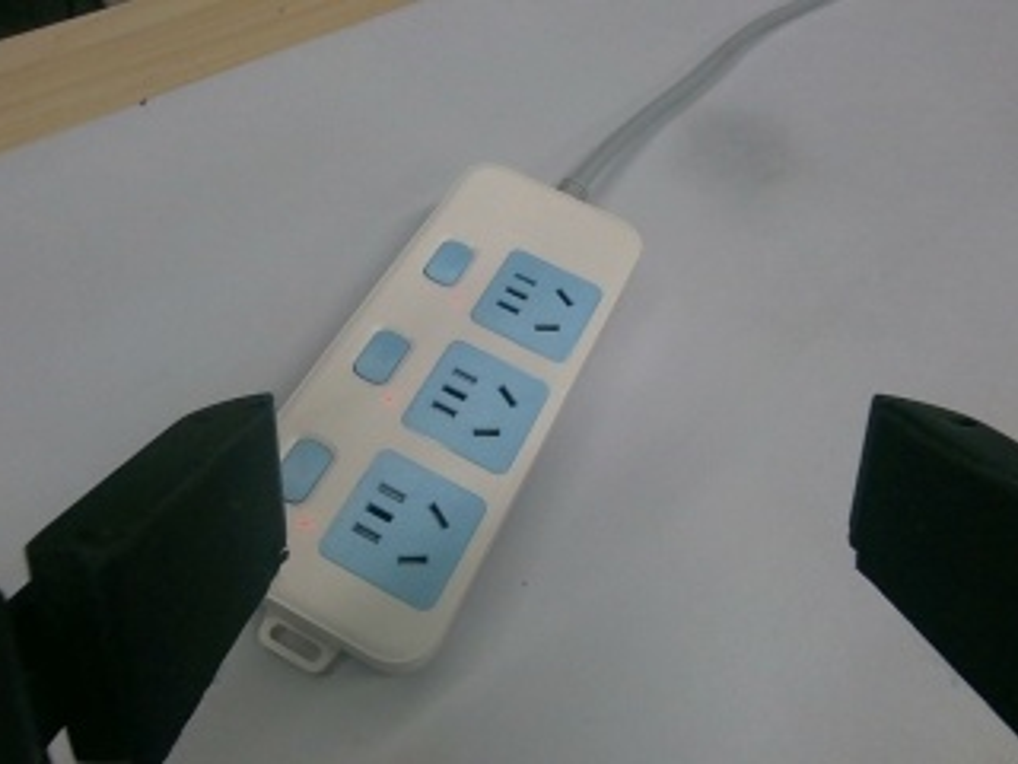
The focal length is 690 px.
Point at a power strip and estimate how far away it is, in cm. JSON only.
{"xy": [415, 421], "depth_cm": 20.0}
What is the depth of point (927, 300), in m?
0.287
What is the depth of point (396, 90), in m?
0.306
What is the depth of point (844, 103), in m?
0.342
